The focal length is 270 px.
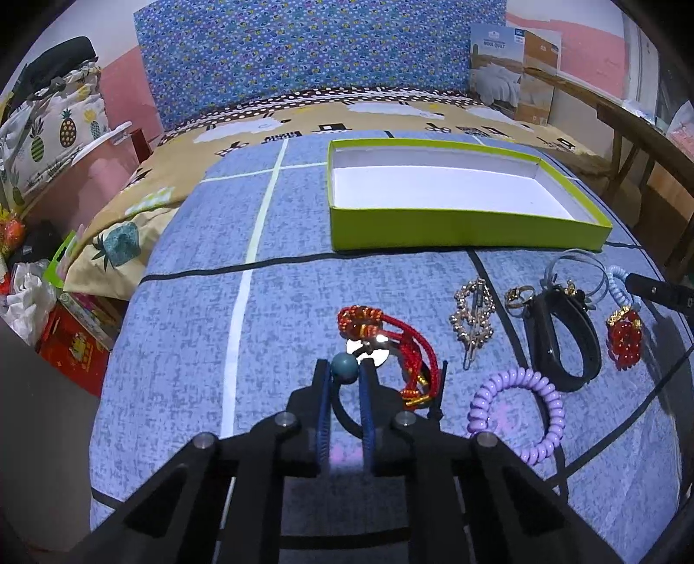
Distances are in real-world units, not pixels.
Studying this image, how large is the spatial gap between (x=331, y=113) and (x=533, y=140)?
0.722m

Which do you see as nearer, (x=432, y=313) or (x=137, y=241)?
(x=432, y=313)

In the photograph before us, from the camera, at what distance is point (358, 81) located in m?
1.006

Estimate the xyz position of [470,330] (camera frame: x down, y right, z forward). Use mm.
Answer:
(18, 70, 134)

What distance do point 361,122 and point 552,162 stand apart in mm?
517

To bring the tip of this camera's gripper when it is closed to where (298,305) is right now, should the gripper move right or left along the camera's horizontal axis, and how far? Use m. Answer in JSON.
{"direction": "left", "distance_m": 0.026}

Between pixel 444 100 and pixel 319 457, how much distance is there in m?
1.433

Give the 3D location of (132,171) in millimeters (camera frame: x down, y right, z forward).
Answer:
(-488, -811, 696)

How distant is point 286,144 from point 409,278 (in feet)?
0.999

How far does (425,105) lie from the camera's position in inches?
33.54

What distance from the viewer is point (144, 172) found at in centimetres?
55.4

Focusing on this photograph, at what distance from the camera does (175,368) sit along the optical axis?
12.5cm

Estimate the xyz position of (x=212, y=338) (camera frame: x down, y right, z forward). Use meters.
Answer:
(0.023, -0.074, 0.137)

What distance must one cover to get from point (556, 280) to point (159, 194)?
0.620 metres

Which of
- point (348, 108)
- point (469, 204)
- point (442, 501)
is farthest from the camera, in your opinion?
point (348, 108)

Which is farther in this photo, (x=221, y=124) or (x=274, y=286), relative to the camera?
(x=221, y=124)

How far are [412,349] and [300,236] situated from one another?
0.117 m

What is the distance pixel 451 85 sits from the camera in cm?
104.1

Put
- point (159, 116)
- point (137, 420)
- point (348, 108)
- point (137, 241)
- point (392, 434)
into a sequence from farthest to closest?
point (159, 116)
point (348, 108)
point (137, 241)
point (137, 420)
point (392, 434)

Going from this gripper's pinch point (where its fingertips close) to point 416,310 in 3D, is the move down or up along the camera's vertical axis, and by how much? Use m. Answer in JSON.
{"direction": "up", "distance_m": 0.028}

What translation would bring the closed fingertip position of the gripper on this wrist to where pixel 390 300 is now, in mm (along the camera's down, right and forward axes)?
(-33, 27, 20)

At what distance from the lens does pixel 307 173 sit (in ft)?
0.871

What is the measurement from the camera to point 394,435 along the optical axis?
7.0 centimetres

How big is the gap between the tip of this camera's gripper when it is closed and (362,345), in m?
0.015

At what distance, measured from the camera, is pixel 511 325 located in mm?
135

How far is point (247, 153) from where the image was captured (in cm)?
33.0

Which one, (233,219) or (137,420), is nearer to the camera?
(137,420)
